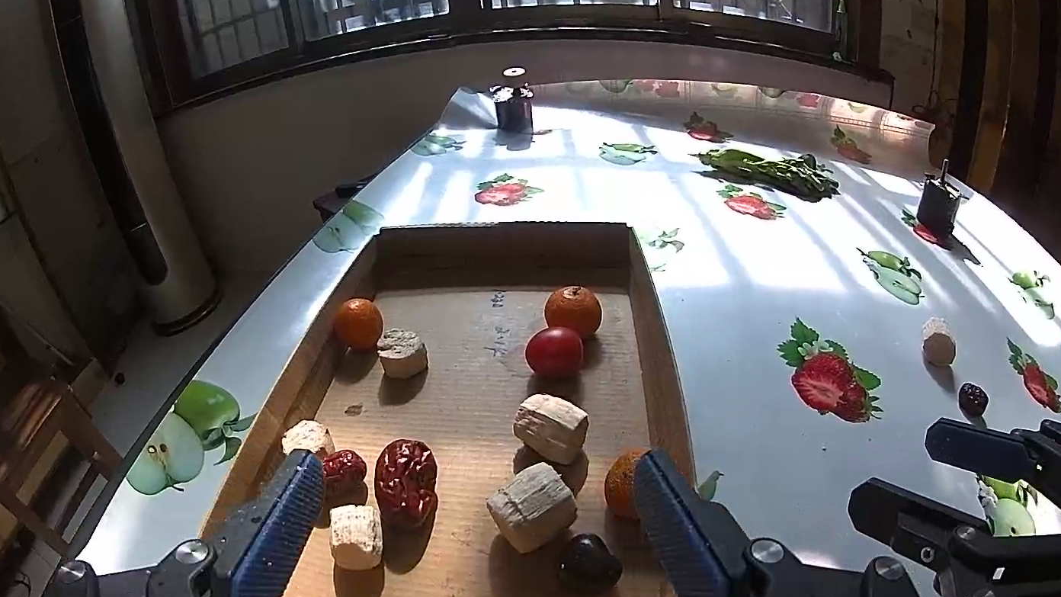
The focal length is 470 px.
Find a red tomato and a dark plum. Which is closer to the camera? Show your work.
Red tomato: pixel (555, 351), depth ≈ 25.2 cm
Dark plum: pixel (587, 563), depth ≈ 16.1 cm
Depths: 16.1 < 25.2
Closer to the camera: dark plum
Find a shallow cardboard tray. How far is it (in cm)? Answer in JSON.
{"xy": [661, 348], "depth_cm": 23.7}
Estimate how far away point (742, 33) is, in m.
1.033
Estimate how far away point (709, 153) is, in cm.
48.0
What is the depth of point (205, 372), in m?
0.273
